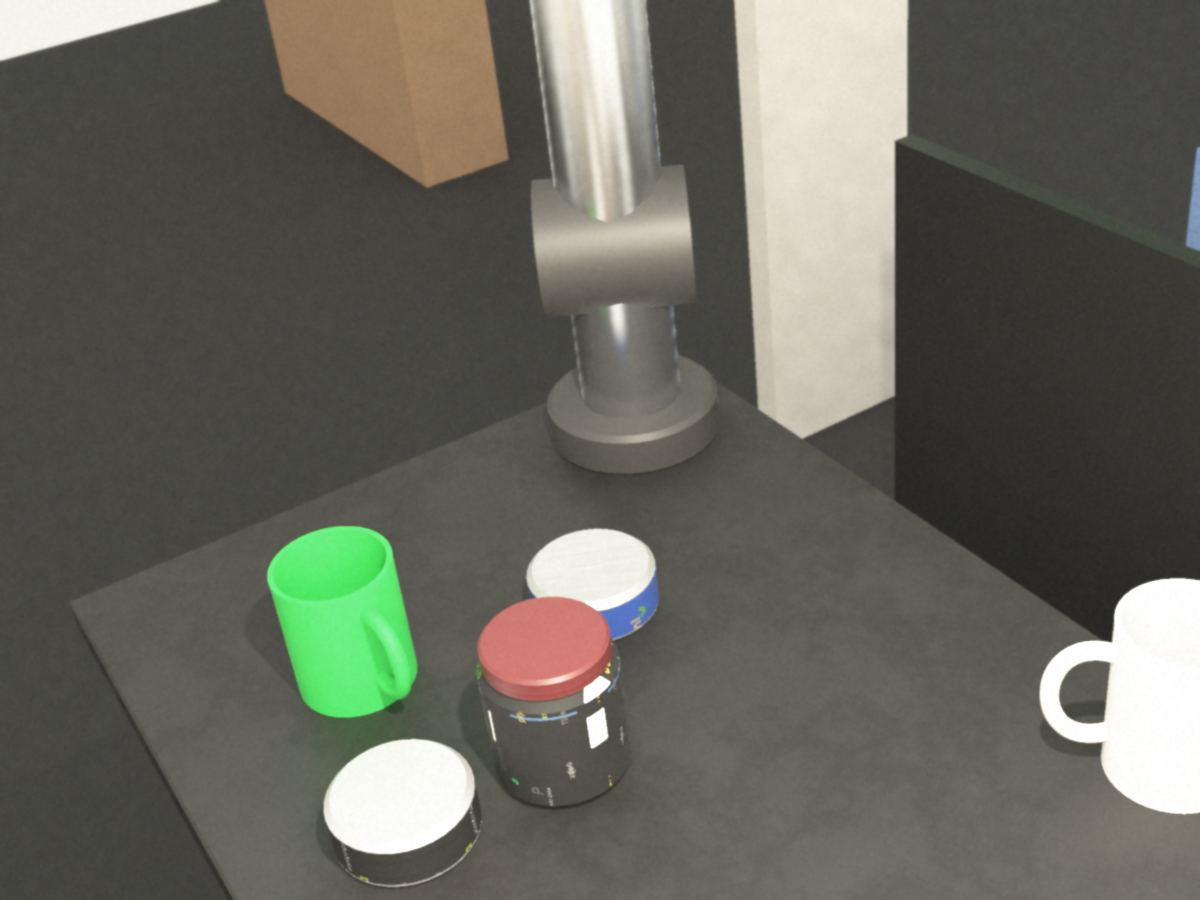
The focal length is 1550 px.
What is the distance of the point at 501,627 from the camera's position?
0.875 m

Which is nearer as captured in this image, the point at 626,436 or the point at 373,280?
the point at 626,436

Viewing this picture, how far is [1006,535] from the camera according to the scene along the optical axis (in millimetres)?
1429

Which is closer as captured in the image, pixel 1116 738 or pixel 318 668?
pixel 1116 738

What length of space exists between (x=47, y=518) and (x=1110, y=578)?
1.963 metres

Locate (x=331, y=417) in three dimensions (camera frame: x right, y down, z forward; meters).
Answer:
(-0.499, -0.060, 2.882)

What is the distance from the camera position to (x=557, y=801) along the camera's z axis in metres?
0.879

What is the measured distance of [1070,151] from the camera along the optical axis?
3498 millimetres

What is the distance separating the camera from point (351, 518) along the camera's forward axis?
1.149m

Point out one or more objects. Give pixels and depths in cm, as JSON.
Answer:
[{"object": "can", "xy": [599, 576], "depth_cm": 100.4}, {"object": "jar", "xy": [553, 701], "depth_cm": 84.3}]

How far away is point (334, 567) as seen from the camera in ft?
3.267

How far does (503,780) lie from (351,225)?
111.23 inches

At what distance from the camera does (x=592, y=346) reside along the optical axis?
113.2cm

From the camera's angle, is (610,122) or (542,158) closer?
(610,122)

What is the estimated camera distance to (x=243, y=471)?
2.760 meters

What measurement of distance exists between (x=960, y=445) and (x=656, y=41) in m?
3.177

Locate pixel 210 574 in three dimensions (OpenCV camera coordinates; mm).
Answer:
(-279, 89, 1110)

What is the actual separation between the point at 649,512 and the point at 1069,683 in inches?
12.73
